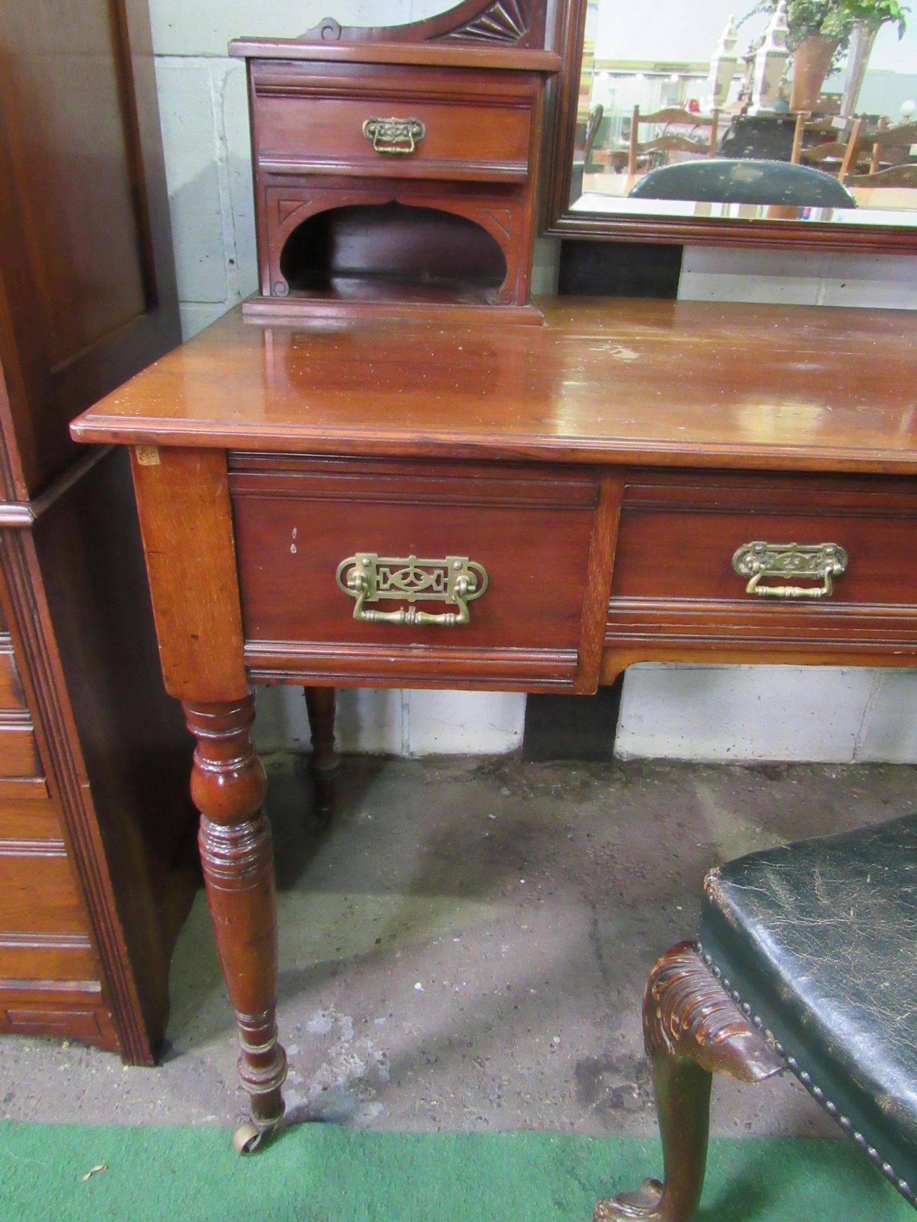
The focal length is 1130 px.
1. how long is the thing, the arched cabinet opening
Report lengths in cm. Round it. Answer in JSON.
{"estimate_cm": 25}
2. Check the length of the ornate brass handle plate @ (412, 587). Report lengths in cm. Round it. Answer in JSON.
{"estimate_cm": 11}
